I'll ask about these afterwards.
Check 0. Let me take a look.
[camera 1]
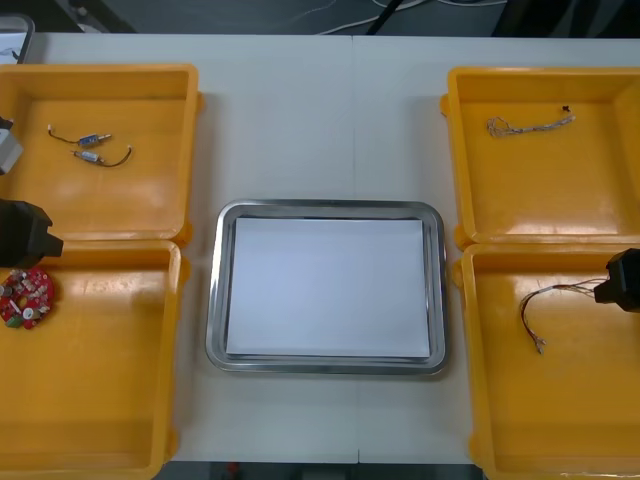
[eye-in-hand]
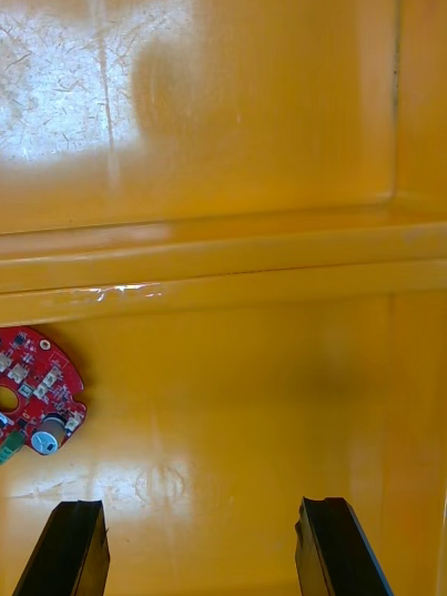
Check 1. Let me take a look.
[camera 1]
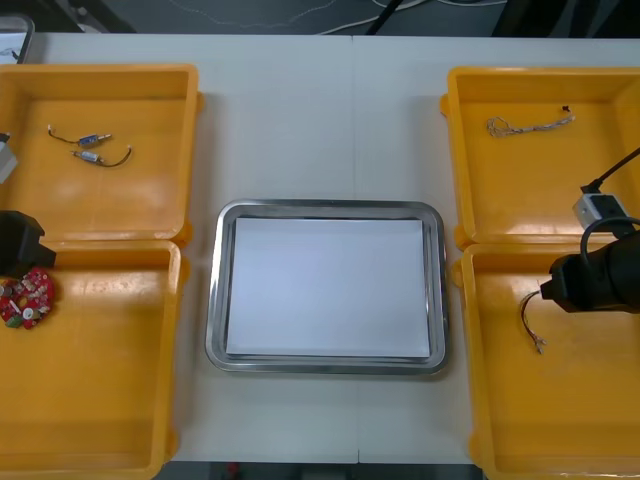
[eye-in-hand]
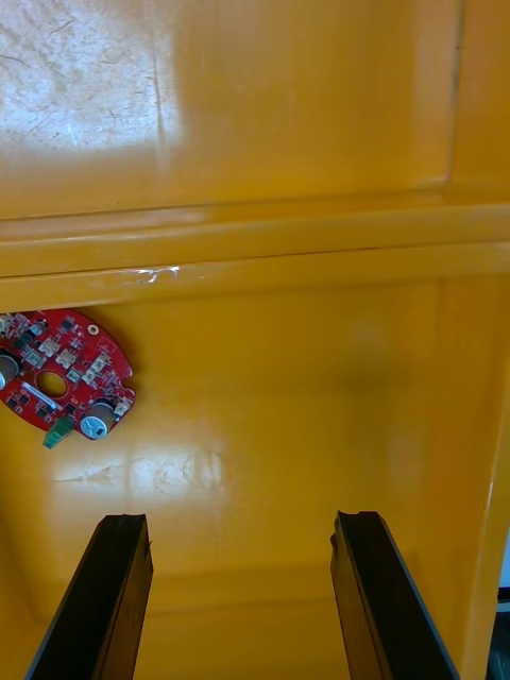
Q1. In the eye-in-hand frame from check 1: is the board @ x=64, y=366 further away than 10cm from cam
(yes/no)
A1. yes

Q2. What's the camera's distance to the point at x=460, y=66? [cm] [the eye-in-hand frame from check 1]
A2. approx. 20.8cm

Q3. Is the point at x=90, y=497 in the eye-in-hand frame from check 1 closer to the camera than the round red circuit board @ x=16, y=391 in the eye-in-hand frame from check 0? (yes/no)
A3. no

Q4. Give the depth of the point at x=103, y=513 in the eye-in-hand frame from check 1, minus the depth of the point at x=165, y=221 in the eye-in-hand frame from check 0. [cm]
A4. 5.1cm

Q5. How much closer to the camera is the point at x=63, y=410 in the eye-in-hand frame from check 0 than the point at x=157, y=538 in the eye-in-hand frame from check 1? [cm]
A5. 4.9cm

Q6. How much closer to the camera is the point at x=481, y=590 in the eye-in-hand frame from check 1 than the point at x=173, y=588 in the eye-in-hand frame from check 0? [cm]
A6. 6.7cm

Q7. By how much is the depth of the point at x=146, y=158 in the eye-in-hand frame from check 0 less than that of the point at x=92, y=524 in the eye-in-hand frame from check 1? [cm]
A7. 6.2cm

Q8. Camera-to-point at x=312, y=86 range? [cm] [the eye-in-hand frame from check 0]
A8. approx. 23.0cm

